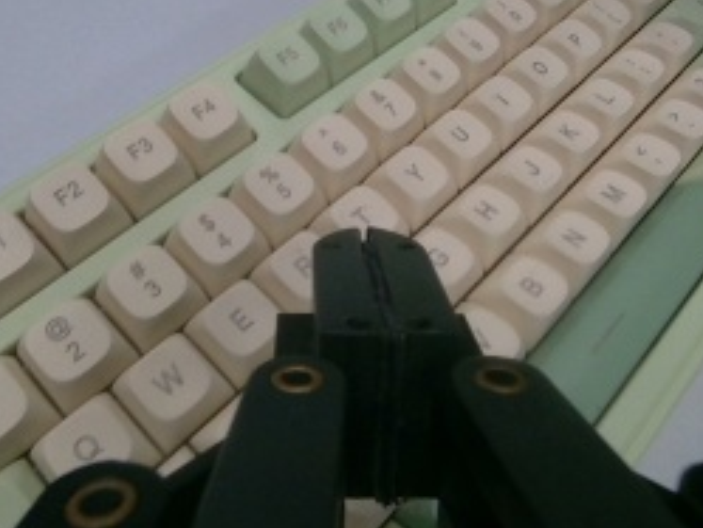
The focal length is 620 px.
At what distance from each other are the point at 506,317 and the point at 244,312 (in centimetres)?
5.7

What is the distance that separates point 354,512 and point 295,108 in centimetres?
10.1

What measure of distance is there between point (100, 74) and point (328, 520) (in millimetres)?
192

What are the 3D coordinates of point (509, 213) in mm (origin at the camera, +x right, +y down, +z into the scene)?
(37, -12, 150)

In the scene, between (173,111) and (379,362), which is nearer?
(379,362)

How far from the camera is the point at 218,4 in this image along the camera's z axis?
0.23 m

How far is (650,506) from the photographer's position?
0.176 feet

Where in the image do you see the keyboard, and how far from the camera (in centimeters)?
[295, 190], 14.2 centimeters

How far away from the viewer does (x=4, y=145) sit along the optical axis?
0.18 metres

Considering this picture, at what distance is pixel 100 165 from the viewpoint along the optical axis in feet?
0.45

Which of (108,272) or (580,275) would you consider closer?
(108,272)

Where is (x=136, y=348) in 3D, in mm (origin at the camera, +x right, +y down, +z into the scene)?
(-45, 18, 124)

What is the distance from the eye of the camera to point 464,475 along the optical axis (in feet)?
0.23

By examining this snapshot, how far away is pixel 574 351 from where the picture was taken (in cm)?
13.5

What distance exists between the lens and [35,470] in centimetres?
11.1

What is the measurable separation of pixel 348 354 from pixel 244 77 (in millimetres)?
110

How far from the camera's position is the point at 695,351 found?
14.7 centimetres

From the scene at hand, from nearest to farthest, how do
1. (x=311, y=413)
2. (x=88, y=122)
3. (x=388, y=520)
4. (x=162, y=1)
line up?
1. (x=311, y=413)
2. (x=388, y=520)
3. (x=88, y=122)
4. (x=162, y=1)
